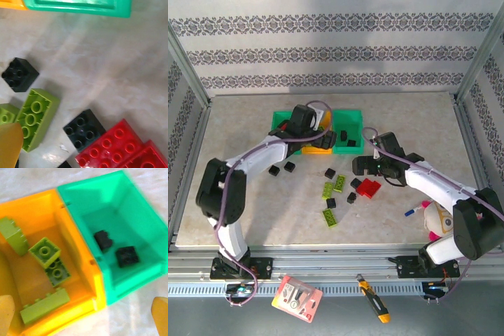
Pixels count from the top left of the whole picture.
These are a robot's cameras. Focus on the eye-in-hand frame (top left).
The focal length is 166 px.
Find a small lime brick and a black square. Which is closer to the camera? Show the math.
Small lime brick: at (0, 116), depth ≈ 19.9 cm
Black square: at (83, 129), depth ≈ 17.0 cm
Comparison: 17.0 < 19.9
Closer: black square
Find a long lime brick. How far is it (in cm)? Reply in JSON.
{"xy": [36, 117], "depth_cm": 18.5}
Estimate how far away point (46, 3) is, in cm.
17.9
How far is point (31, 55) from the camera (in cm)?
22.1
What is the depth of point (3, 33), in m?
0.238
